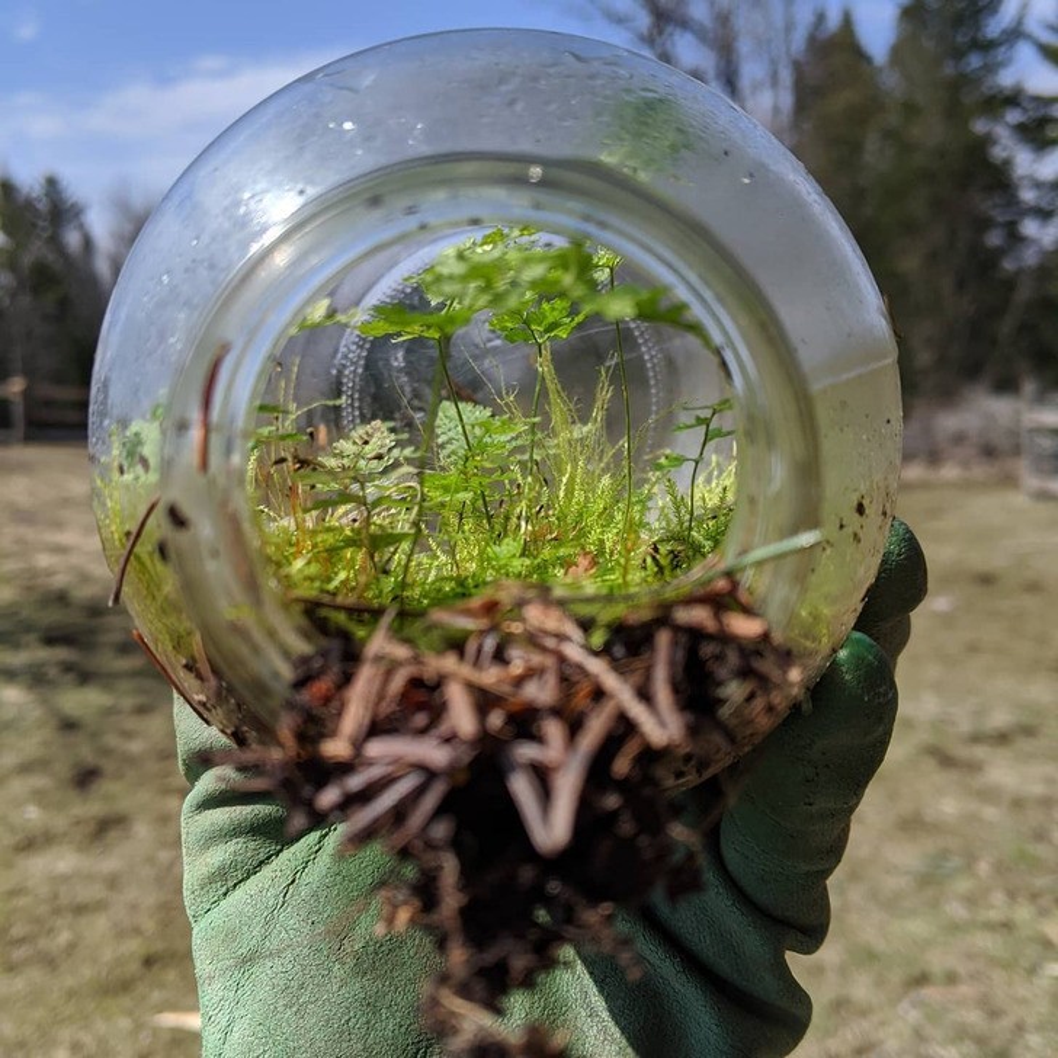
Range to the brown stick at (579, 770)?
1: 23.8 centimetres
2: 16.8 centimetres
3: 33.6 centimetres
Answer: 2
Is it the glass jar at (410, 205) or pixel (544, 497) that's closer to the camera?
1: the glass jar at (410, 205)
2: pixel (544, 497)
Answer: 1
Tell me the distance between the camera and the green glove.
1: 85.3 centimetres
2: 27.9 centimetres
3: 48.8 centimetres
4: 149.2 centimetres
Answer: 2
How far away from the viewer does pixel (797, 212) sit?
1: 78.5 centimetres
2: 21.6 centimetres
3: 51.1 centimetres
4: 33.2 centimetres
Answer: 2
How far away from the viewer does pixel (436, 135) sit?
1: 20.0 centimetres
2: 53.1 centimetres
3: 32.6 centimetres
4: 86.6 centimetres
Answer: 1
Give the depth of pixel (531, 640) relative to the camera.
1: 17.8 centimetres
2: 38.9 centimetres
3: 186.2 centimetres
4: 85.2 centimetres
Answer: 1
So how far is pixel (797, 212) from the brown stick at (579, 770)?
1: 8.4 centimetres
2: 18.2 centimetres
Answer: 1
